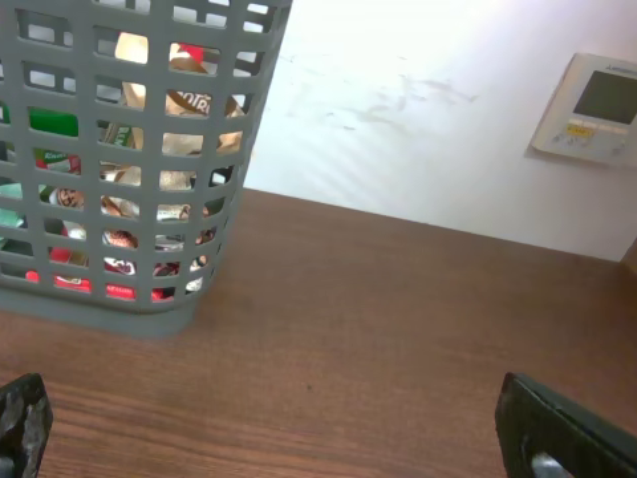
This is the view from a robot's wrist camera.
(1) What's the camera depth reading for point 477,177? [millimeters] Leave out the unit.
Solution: 629
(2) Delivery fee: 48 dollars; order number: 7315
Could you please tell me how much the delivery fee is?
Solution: The delivery fee is 48 dollars.
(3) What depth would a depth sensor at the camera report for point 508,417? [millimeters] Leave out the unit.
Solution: 86
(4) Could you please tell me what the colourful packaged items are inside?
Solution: The grey basket.
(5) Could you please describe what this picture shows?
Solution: A grey plastic basket filled with assorted packaged items is on a brown wooden surface by a white wall with a panel on it, and dark gripper fingers show at the lower edges.
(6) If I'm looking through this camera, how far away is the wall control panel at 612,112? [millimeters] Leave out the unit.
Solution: 588
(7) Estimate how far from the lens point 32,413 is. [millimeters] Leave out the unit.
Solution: 74
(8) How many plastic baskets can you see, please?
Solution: Just one.
